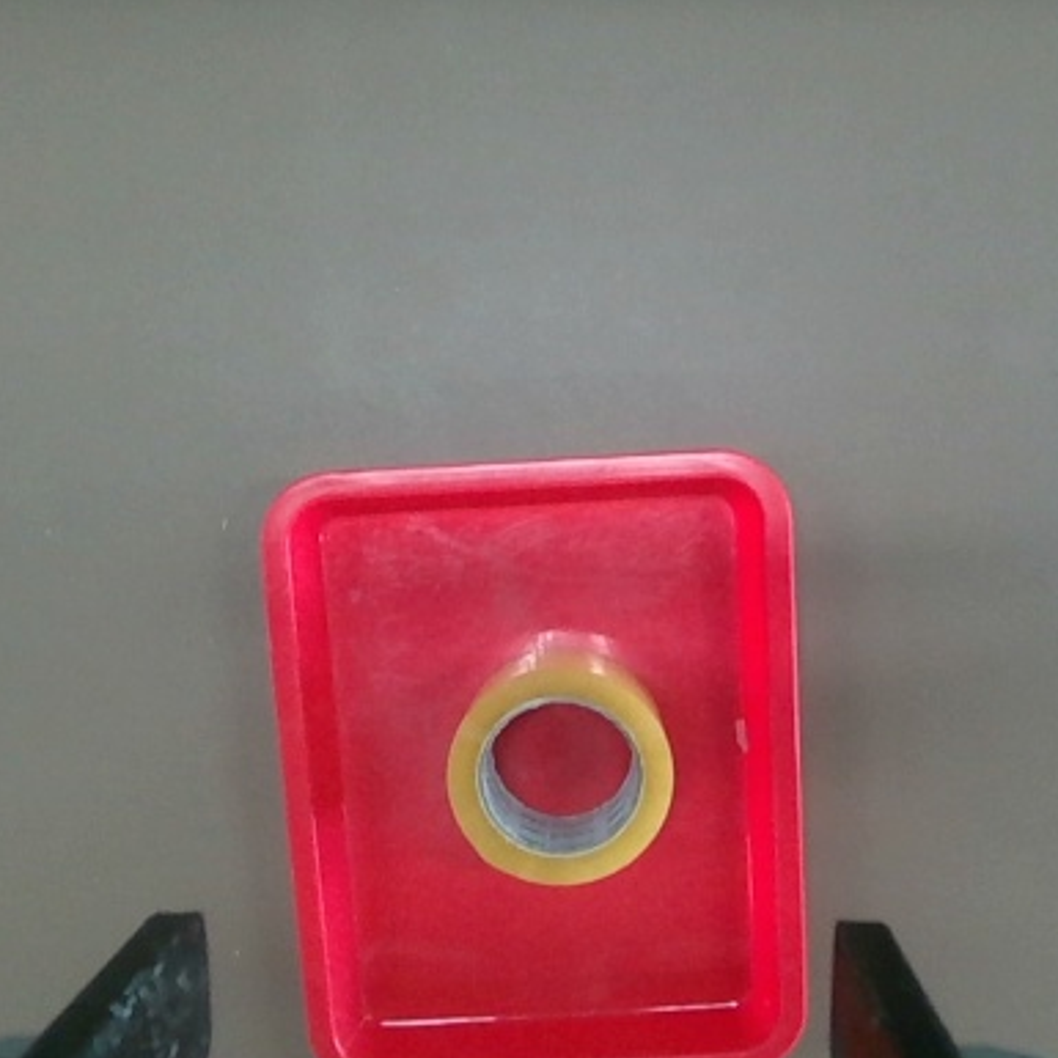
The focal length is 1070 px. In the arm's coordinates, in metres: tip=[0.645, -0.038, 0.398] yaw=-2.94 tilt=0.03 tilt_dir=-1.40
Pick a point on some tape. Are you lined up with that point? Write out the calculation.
Tape: at (523, 842)
Spot straight below the gripper: (572, 606)
Gap right in the image ≈ -0.026 m
Gap up in the image ≈ -0.114 m
Image right, in the arm's axes = (cos(yaw), sin(yaw)) = (cos(-2.94), sin(-2.94)) = (-0.980, -0.200)
Image up, in the arm's axes = (-sin(yaw), cos(yaw)) = (0.200, -0.980)
Move = gap right × image right + gap up × image up = -0.026 × (-0.980, -0.200) + (-0.114) × (0.200, -0.980) = (0.003, 0.117) m
Target = tip + move = (0.645, -0.038) + (0.003, 0.117) = (0.648, 0.079) m
Distance to move = √(0.003² + 0.117²) = 0.117 m
Lined up (within 0.02 m)? 0.117 ≥ 0.02, so no
